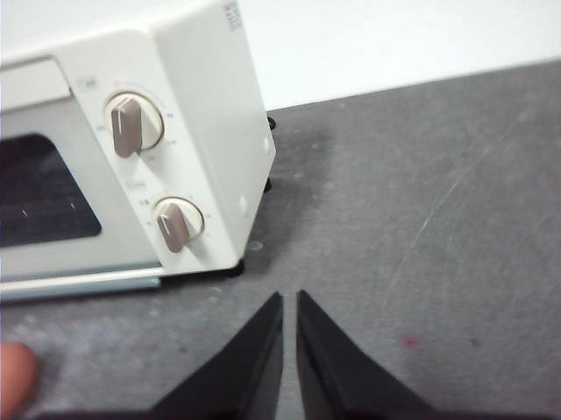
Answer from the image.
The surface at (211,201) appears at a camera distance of 27.6 cm.
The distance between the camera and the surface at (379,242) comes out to 33.9 cm.
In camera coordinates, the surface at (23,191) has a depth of 29.5 cm.
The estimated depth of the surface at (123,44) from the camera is 22.3 cm.
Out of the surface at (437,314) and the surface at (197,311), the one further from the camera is the surface at (197,311).
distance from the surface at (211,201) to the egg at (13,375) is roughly 17.6 cm
